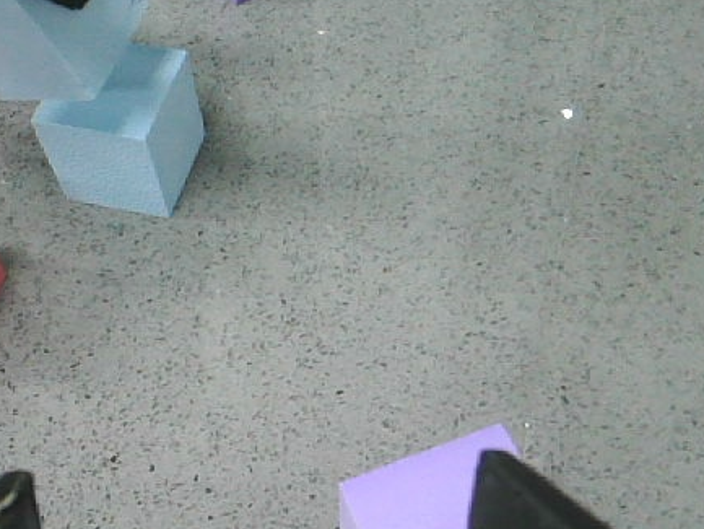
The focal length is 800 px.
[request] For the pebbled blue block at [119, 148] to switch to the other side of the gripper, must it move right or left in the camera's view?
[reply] right
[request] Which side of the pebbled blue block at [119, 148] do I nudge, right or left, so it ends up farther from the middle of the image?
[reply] right
